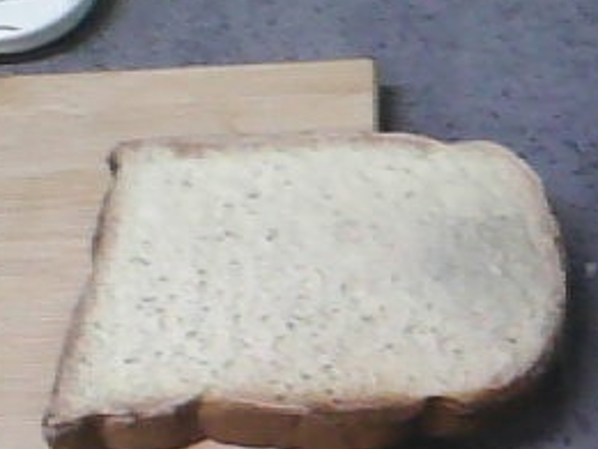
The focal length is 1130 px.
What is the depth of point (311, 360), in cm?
29.7
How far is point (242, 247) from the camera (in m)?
0.327
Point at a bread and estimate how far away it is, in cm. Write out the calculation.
Pixel: (332, 291)
Endpoints: (79, 301), (564, 284)
Apparent size = sqrt((564 - 79)^2 + (301 - 284)^2) = 485 px
Actual size ≈ 13.5 cm
Distance from the camera = focal length * actual size / apparent size = 1130 * 13.5 / 485 = 31.5 cm
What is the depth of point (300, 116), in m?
0.391
